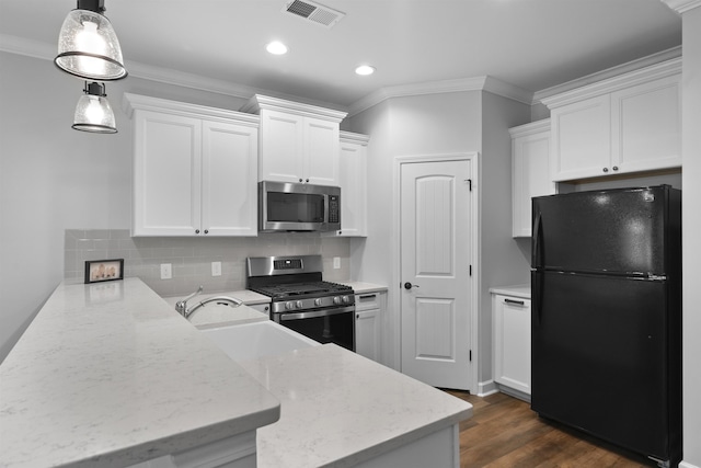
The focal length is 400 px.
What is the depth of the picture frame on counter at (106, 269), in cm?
281.1
